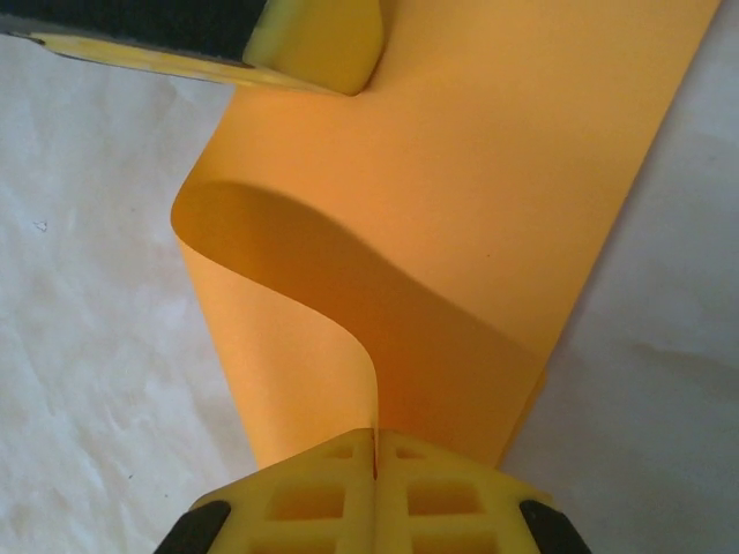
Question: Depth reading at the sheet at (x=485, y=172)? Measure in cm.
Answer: 9.5 centimeters

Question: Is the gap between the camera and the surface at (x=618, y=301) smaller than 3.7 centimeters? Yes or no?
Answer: no

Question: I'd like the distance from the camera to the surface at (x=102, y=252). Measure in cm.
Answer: 14.9 centimeters

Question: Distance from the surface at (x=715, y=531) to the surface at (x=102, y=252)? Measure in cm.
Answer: 17.5 centimeters

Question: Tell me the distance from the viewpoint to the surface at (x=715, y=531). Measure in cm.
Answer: 8.3 centimeters

